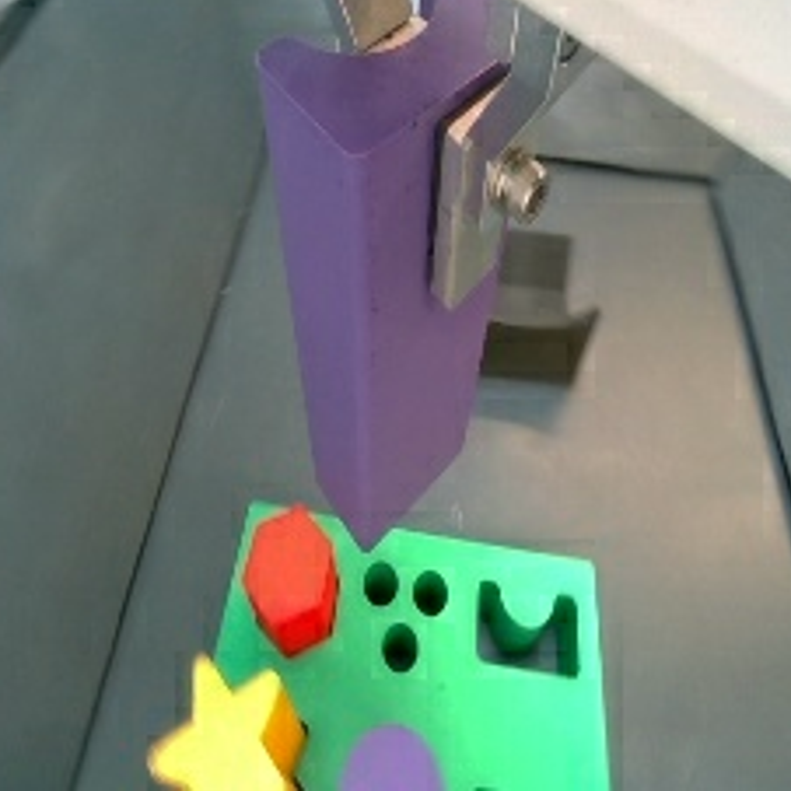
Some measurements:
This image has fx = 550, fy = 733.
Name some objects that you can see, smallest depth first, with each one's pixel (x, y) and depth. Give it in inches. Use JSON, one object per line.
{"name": "yellow star block", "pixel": [250, 736], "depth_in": 8.6}
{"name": "red hexagonal block", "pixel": [292, 586], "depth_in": 11.6}
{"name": "green shape sorter board", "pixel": [491, 656], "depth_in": 14.6}

